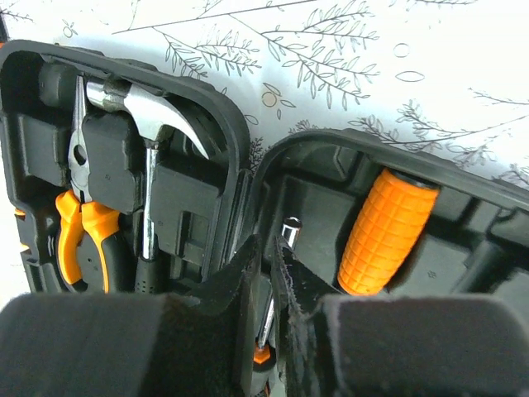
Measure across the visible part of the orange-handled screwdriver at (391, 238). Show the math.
Real size ≈ 2.5 cm
Opposite edges: (356, 221), (411, 248)
Size in pixels = √((411 − 356)² + (248 − 221)²) = 61 px
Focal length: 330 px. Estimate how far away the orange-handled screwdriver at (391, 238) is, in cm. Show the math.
Distance from the camera = focal length × real size / size in pixels = 330 × 2.5 / 61 = 13.5 cm
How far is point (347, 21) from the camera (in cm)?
13.5
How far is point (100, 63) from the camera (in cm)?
14.3
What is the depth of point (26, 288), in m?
0.308
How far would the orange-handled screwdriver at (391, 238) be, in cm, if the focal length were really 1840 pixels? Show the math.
Distance from the camera = focal length × real size / size in pixels = 1840 × 2.5 / 61 = 75.4 cm
